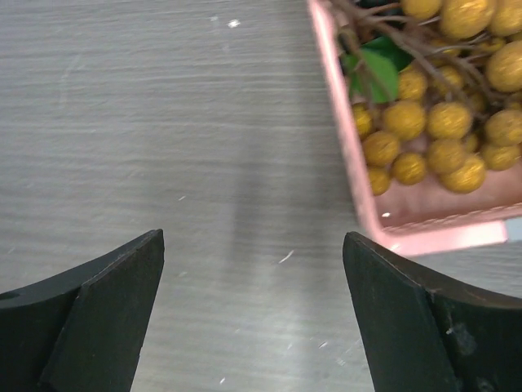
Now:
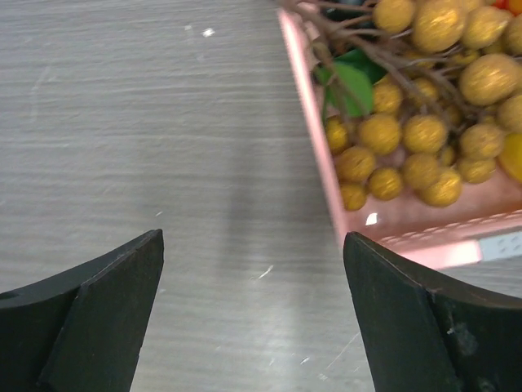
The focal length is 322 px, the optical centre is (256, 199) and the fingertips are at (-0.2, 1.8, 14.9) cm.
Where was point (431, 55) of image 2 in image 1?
[457, 42]
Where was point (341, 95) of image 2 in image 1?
[367, 81]
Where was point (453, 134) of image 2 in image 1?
[477, 121]
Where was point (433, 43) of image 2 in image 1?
[461, 29]
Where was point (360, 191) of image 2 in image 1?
[384, 175]
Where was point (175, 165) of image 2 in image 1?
[199, 151]
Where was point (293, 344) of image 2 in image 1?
[311, 328]
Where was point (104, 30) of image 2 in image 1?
[133, 21]
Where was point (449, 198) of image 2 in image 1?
[473, 183]
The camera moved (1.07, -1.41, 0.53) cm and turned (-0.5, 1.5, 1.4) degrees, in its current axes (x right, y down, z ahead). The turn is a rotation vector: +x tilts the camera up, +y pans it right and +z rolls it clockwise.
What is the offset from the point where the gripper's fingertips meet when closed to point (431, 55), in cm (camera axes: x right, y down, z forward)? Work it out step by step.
Same point in image 1: (457, 42)
Lens distortion: small
Corrected for the turn = (457, 42) rotated by (0.5, -1.5, -1.4) degrees = (442, 36)
Disparity in y = 36 − 55 = -19 px
Pixels from centre = 36 − 199 = -163 px
Depth = (focal length × move down − pixels from centre × move ahead) / disparity = (322 × (-1.41) − (-163) × 0.53) / (-19) = (-454.02 − (-86.39)) / (-19) = -367.63 / (-19) = 19.3 cm
Right of the camera ≈ 10.6 cm
Down from the camera ≈ -8.8 cm
Offset = (right, down, depth) − fingertips = (10.6, -8.8, 19.3) − (-0.2, 1.8, 14.9) = (10.8, -10.6, 4.4) cm
Is that point where the fingertips would close? no
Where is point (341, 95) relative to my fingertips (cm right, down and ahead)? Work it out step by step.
Same point in image 1: (367, 81)
Lens distortion: small
Corrected for the turn = (367, 81) rotated by (0.5, -1.5, -1.4) degrees = (355, 76)
Disparity in y = 76 − 95 = -19 px
Pixels from centre = 76 − 199 = -123 px
Depth = (focal length × move down − pixels from centre × move ahead) / disparity = (322 × (-1.41) − (-123) × 0.53) / (-19) = (-454.02 − (-65.19)) / (-19) = -388.83 / (-19) = 20.5 cm
Right of the camera = (x − centre x) × depth / focal length = (341 − 256) × 20.5 / 322 = 5.4 cm
Down from the camera = (y − centre y) × depth / focal length = (95 − 199) × 20.5 / 322 = -6.6 cm
Offset = (right, down, depth) − fingertips = (5.4, -6.6, 20.5) − (-0.2, 1.8, 14.9) = (5.6, -8.4, 5.6) cm
Is that point where the fingertips would close? no
